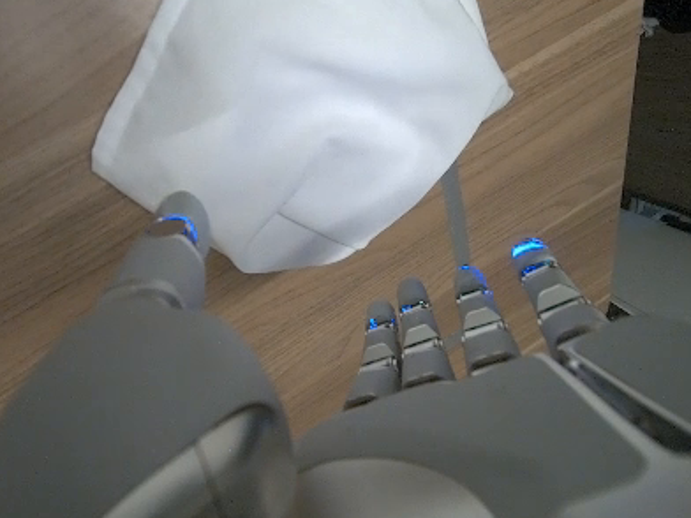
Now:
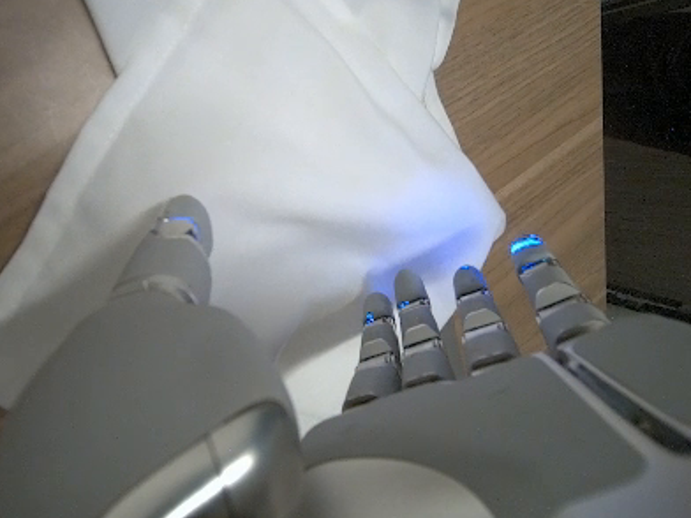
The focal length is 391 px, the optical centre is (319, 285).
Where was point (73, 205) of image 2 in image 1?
[163, 44]
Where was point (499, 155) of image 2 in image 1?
[524, 28]
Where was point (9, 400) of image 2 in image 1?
[123, 188]
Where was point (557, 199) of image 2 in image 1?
[580, 80]
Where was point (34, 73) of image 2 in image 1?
out of view
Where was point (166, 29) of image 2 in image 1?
out of view
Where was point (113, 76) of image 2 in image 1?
out of view
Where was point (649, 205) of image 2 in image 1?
out of view
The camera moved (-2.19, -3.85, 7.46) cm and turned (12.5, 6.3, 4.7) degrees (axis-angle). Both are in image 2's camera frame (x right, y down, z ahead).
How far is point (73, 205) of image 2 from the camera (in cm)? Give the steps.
Same point in image 1: (163, 44)
Lens distortion: small, but non-square pixels can throw off triangulation
Depth ≈ 16.3 cm
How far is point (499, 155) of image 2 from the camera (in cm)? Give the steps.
Same point in image 1: (524, 28)
Lens distortion: small, but non-square pixels can throw off triangulation
Depth ≈ 29.5 cm
